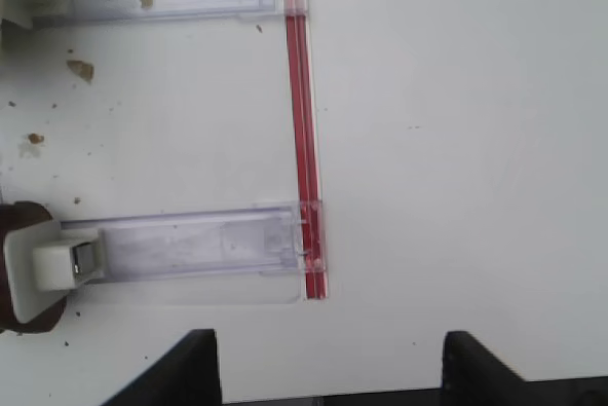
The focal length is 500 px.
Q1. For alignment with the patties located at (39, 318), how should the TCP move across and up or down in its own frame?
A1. 13.3 centimeters to the left, 4.8 centimeters down

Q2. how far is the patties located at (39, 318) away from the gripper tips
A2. Approximately 17.5 centimeters

